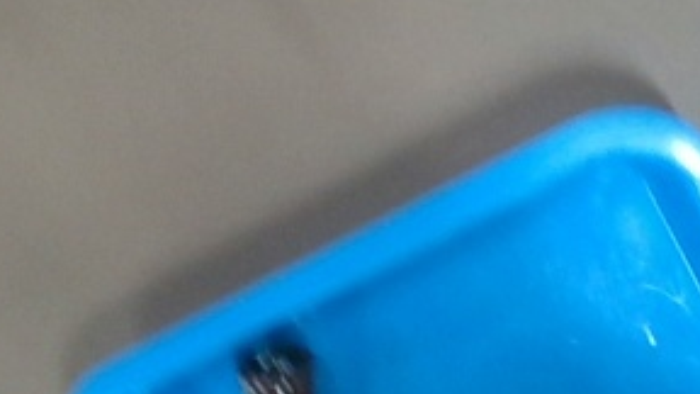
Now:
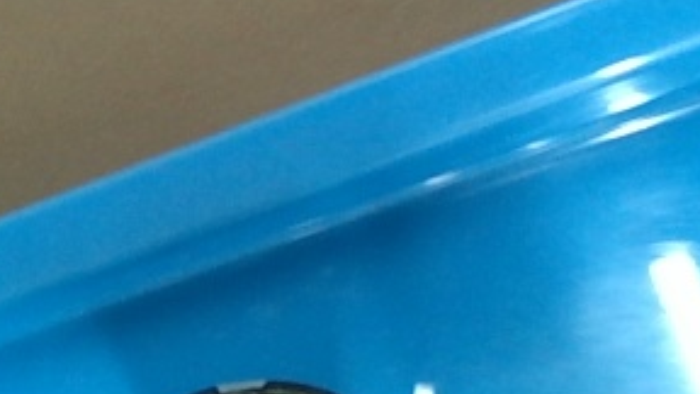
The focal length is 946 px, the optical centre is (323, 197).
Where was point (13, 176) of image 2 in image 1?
[244, 258]
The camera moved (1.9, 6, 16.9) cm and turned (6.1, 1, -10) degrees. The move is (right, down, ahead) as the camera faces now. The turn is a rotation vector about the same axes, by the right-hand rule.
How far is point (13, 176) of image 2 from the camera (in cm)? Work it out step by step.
Same point in image 1: (244, 258)
Lens distortion: small
Corrected for the turn = (244, 258) rotated by (-6.1, -1, 10) degrees = (208, 344)
Shift in x = 208 − 13 = 195 px
Pixels from centre = 208 − 323 = -115 px
Depth = (focal length × move right − pixels from centre × move ahead) / shift = (946 × 1.9 − (-115) × 16.9) / 195 = (1797.4 − (-1943.5)) / 195 = 3740.9 / 195 = 19.2 cm
